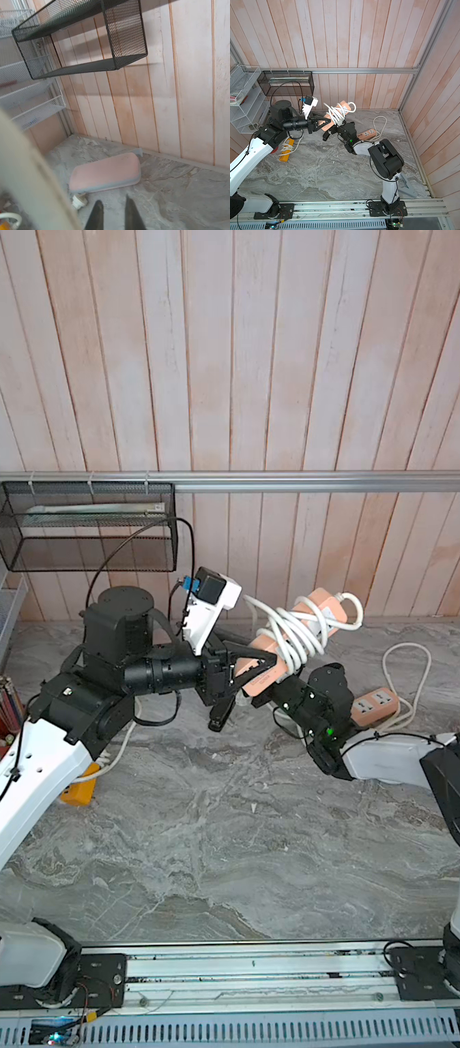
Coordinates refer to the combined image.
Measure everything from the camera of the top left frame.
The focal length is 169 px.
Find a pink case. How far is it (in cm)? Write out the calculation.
Location: (105, 176)
Edges: (69, 181), (140, 166)
Size in the image = √((140 − 69)² + (181 − 166)²) = 73 px
Physical size ≈ 17.1 cm
Distance = focal length × physical size / size in the image = 169 × 17.1 / 73 = 39.6 cm
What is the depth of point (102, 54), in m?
0.491
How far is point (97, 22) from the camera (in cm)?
46.0
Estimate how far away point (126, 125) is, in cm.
54.1
